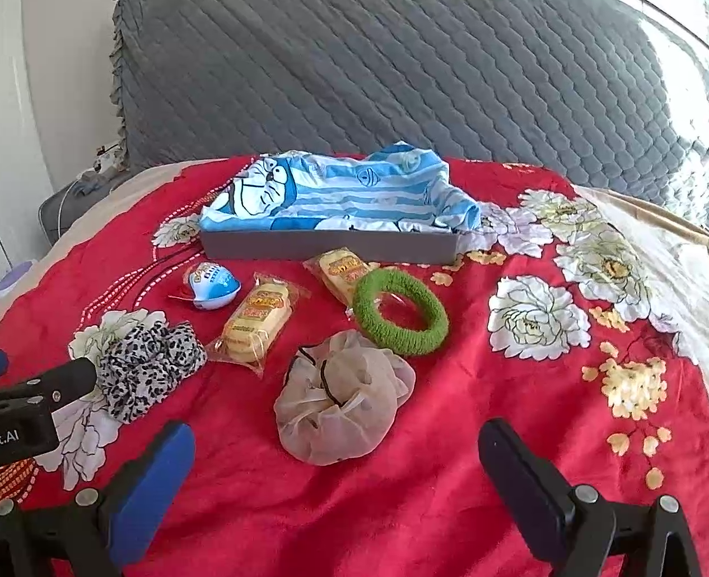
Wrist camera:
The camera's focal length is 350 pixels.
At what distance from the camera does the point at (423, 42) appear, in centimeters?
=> 60.7 centimeters
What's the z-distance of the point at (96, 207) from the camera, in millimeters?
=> 603 millimeters
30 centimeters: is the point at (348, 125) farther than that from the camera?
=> yes
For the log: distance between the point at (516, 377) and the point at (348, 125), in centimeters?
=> 66.7 centimeters
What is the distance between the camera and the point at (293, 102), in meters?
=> 0.704 meters
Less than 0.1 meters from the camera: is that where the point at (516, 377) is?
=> no
